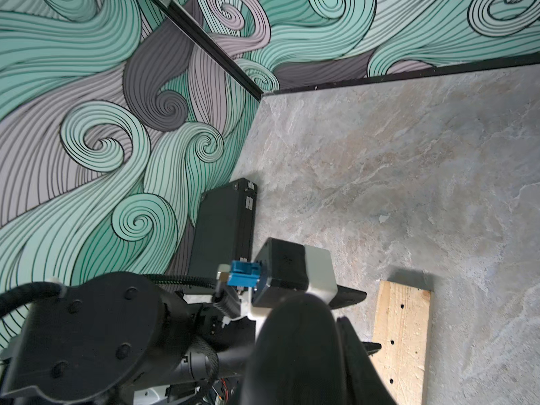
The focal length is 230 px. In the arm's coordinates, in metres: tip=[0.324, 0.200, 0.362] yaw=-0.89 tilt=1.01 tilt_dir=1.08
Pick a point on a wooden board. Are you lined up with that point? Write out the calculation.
Wooden board: at (403, 301)
Going straight down, the gripper lands at: (417, 318)
Gap right in the image ≈ -0.015 m
Gap up in the image ≈ 0.023 m
Image right, in the arm's axes = (cos(yaw), sin(yaw)) = (cos(-0.89), sin(-0.89)) = (0.629, -0.777)
Image up, in the arm's axes = (-sin(yaw), cos(yaw)) = (0.777, 0.629)
Move = gap right × image right + gap up × image up = -0.015 × (0.629, -0.777) + 0.023 × (0.777, 0.629) = (0.008, 0.026) m
Goal = tip + move = (0.324, 0.200) + (0.008, 0.026) = (0.332, 0.226) m
Length of the move = √(0.008² + 0.026²) = 0.027 m
Lined up (within 0.02 m)? 0.027 ≥ 0.02, so no
